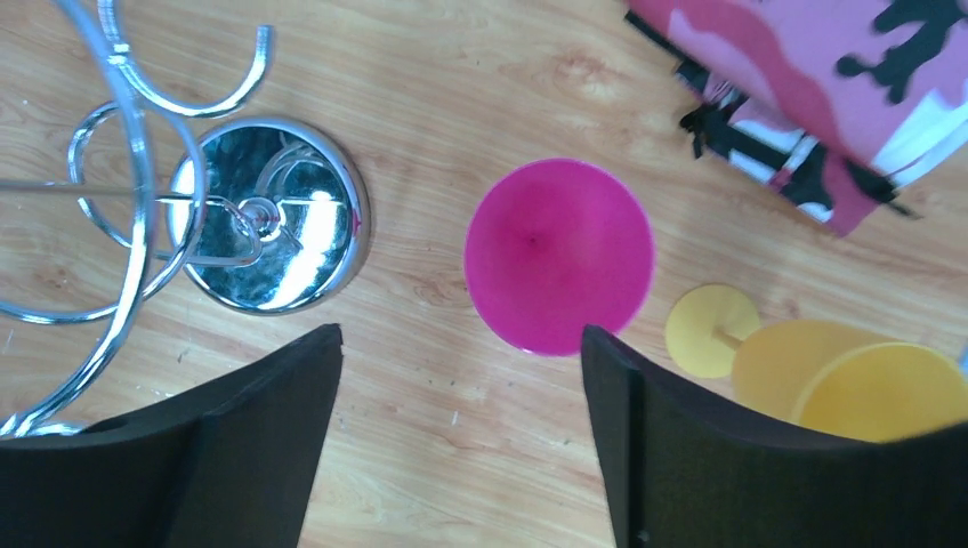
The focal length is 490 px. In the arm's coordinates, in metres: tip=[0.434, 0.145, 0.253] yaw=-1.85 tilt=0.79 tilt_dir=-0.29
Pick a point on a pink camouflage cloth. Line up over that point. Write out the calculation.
Pink camouflage cloth: pixel (828, 79)
Spot straight below the gripper: (470, 275)
Offset right in the image ≈ 0.219 m
Offset up in the image ≈ 0.125 m
Image right, in the arm's axes = (cos(yaw), sin(yaw)) = (cos(-1.85), sin(-1.85)) = (-0.276, -0.961)
Image up, in the arm's axes = (-sin(yaw), cos(yaw)) = (0.961, -0.276)
Move = offset right × image right + offset up × image up = 0.219 × (-0.276, -0.961) + 0.125 × (0.961, -0.276) = (0.060, -0.245) m
Target = tip + move = (0.434, 0.145) + (0.060, -0.245) = (0.494, -0.100) m
Length of the move = √(0.060² + (-0.245)²) = 0.252 m
Already lined up (within 0.02 m)? 0.252 ≥ 0.02, so no
